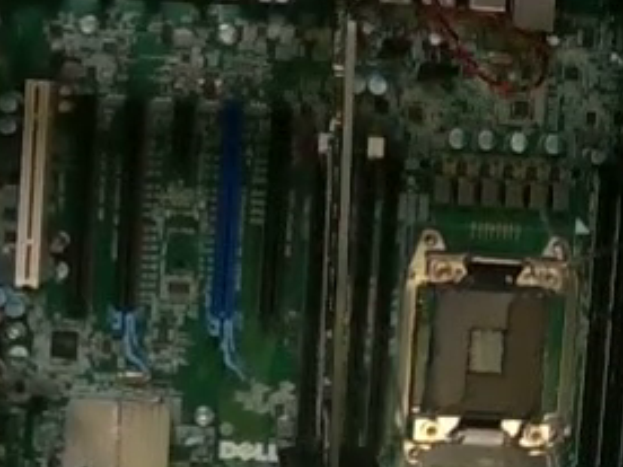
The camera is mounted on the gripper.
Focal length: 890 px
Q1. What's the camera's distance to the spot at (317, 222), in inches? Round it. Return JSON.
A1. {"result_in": 15}

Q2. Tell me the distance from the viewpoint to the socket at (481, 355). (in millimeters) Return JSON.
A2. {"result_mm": 399}

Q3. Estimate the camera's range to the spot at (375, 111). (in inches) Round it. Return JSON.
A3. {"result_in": 15}

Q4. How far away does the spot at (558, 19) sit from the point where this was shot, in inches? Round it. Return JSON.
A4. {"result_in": 15}

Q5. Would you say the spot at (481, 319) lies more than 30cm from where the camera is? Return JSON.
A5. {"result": true}

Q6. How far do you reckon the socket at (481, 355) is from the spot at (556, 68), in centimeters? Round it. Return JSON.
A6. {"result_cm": 13}

